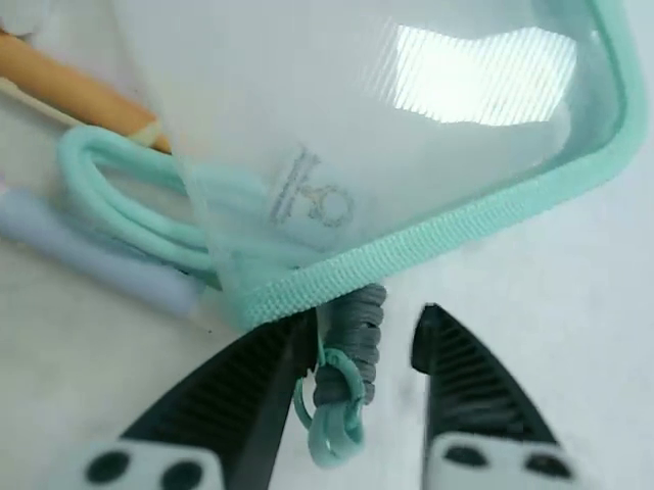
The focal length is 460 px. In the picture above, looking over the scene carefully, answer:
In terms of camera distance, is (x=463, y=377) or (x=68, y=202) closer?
(x=463, y=377)

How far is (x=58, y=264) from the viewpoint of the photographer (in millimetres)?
135

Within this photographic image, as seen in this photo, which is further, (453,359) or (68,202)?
(68,202)

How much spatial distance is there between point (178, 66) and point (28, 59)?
0.126 ft

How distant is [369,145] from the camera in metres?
0.143

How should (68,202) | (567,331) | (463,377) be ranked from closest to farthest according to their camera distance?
(463,377), (68,202), (567,331)

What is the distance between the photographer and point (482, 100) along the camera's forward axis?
0.147 metres

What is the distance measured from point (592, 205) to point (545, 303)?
36 millimetres

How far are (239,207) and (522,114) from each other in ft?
0.312

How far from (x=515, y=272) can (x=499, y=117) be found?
0.050 m

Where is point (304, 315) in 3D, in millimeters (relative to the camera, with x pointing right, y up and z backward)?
(-9, -19, -123)

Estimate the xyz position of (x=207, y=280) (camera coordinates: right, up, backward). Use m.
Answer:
(-0.037, -0.010, -0.132)

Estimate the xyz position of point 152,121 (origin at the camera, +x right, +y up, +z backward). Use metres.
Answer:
(-0.052, 0.035, -0.130)

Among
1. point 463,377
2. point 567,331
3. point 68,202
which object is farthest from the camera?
point 567,331

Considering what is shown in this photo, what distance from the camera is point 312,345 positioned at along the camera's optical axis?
0.126 meters

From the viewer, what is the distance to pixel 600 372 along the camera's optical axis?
15.9cm

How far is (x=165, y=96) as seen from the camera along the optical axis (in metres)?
0.134

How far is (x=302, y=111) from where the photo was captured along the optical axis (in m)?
0.140

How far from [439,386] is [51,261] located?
0.114m

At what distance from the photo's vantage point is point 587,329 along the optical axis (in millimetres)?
157

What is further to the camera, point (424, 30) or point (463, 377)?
point (424, 30)

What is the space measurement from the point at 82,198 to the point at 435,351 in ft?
0.319

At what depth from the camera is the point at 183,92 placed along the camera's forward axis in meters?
0.135
